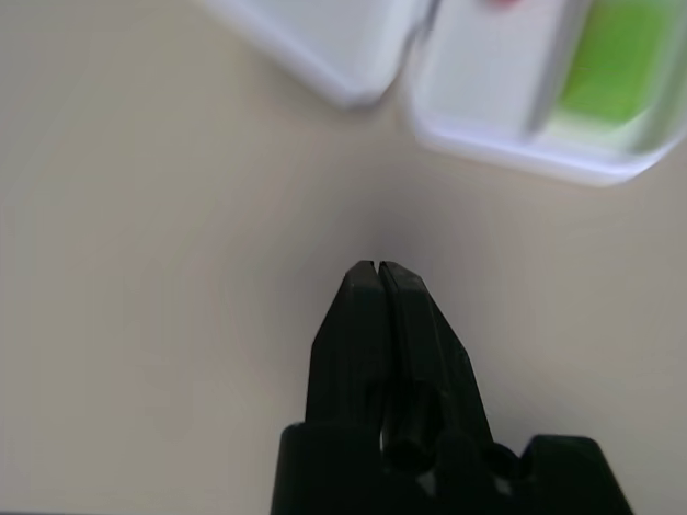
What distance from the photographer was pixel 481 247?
148 millimetres

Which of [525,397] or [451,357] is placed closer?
[451,357]

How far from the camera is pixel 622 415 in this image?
136 mm

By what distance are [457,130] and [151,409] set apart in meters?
0.16

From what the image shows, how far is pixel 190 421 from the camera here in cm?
17.4

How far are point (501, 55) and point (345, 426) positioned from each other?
13.4cm

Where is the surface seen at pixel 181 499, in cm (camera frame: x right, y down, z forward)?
(-6.6, 9.8, 17.3)

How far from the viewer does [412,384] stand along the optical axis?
0.246 feet

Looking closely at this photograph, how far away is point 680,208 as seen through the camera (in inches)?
5.27

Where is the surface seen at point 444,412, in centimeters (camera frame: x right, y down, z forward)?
(1.7, 2.6, 7.1)

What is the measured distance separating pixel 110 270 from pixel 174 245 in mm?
34

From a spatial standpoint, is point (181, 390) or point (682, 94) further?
point (181, 390)

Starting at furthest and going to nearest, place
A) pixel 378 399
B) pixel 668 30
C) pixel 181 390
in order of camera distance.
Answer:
pixel 181 390
pixel 668 30
pixel 378 399

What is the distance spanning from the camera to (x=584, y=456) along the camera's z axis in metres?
0.06

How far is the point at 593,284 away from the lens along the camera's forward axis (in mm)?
139

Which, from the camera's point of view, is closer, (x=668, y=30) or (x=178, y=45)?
(x=668, y=30)

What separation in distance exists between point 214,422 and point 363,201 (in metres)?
0.10

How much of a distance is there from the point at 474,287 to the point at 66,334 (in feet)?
0.58

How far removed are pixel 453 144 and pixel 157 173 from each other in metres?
0.12

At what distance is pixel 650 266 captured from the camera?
5.33 inches

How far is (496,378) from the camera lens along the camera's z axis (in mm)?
145

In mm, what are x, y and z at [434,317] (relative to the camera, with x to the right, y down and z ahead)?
(19, 12, 89)

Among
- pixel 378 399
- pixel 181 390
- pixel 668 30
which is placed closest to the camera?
pixel 378 399
